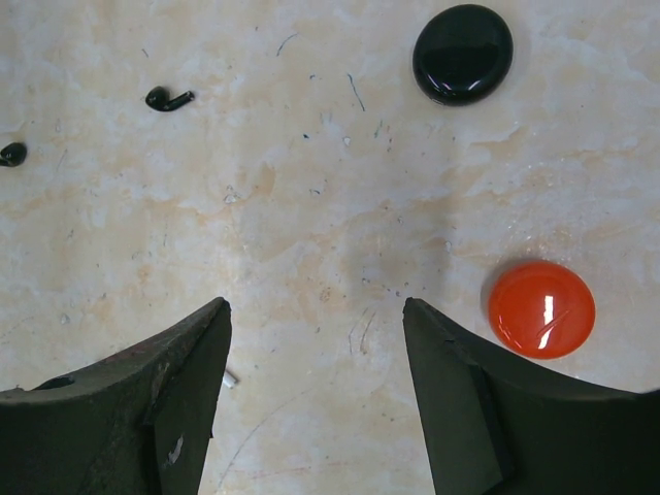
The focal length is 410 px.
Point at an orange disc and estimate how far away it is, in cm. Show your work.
Position in the image: (541, 306)
Edges: (541, 261), (541, 358)
Size in the image = 358 - 261 = 97 px
Physical size ~ 4.8 cm
Distance = focal length * physical size / size in the image = 410 * 4.8 / 97 = 20.3 cm
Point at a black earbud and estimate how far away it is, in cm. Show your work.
Position in the image: (159, 100)
Edges: (147, 97), (186, 103)
Size in the image = sqrt((186 - 147)**2 + (103 - 97)**2) = 39 px
Physical size ~ 2.6 cm
Distance = focal length * physical size / size in the image = 410 * 2.6 / 39 = 27.3 cm
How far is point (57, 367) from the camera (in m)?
0.313
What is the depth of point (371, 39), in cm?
23.1
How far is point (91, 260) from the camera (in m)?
0.297
